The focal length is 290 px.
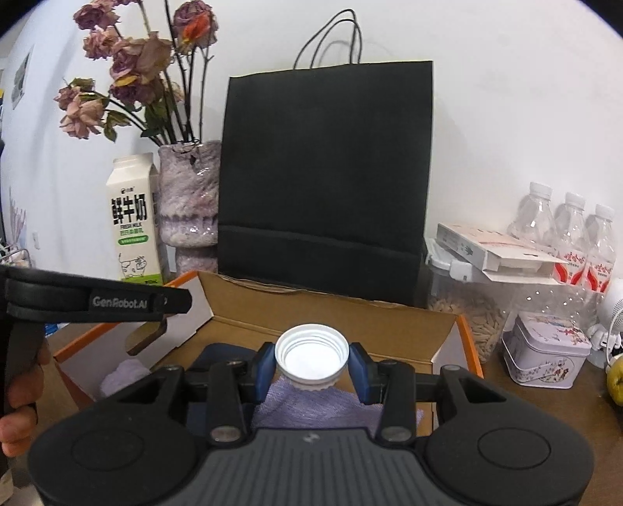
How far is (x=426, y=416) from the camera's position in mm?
234

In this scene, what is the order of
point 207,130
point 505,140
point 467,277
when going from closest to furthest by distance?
point 467,277 < point 505,140 < point 207,130

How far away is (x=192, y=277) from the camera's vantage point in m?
0.35

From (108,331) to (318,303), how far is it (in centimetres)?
22.5

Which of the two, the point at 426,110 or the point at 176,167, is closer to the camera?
the point at 426,110

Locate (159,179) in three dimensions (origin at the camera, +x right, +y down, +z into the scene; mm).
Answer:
(-218, -143, 352)

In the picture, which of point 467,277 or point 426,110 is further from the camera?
point 467,277

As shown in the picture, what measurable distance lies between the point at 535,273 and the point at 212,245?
398 mm

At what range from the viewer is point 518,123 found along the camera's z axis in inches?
10.79

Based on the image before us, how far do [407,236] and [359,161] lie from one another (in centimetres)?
8.9

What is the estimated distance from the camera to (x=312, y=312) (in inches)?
12.80

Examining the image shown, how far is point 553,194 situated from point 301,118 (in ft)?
1.16

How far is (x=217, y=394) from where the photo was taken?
7.4 cm

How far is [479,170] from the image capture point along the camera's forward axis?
0.32m

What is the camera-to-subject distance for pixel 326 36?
0.32 meters

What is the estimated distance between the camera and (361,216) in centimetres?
29.0

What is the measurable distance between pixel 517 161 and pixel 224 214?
0.40 metres

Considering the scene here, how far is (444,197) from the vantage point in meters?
0.35

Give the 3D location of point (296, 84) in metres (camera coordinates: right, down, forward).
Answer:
(-0.018, -0.218, 0.268)

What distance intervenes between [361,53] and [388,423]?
0.44 m

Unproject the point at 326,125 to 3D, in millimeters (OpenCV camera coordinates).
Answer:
(14, -162, 272)

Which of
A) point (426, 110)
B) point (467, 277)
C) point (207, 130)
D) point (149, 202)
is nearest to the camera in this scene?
point (426, 110)

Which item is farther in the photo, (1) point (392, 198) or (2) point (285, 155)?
(2) point (285, 155)
